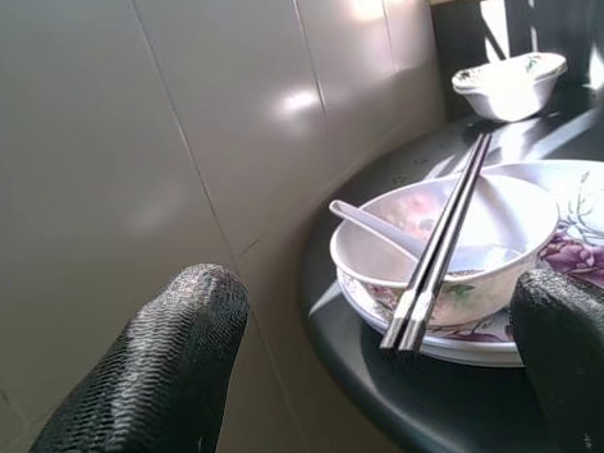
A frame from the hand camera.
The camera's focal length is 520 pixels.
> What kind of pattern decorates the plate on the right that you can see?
Purple-pink floral pattern
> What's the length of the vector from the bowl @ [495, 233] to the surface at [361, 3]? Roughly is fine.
~41 centimetres
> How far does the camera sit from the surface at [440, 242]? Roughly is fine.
Approximately 28 centimetres.
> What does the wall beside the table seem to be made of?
Glossy tiles
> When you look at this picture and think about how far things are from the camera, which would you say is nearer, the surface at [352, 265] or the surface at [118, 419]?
the surface at [118, 419]
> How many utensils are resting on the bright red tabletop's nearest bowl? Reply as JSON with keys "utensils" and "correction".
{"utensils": 3, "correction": "The tabletop is black, not bright red; a spoon and two chopsticks rest on the nearest bowl."}
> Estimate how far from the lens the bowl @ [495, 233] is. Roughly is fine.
Somewhere near 34 centimetres.
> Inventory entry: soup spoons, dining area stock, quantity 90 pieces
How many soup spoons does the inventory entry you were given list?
The inventory entry lists 90 pieces.
